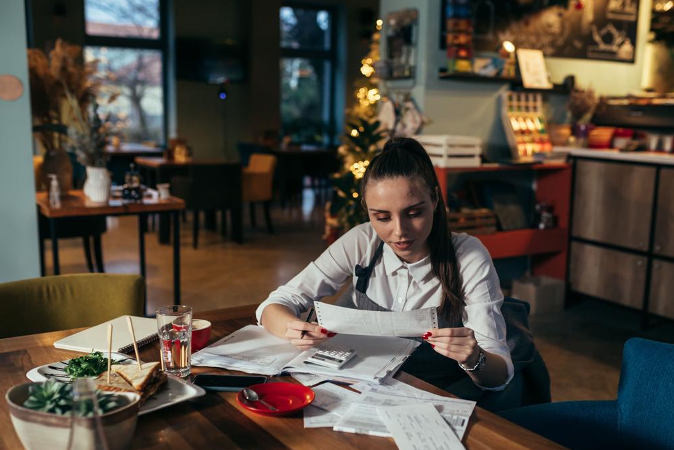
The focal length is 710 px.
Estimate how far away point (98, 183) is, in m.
4.055
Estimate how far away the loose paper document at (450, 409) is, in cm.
140.4
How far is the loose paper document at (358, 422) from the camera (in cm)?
130.1
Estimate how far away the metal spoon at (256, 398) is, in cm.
138.5
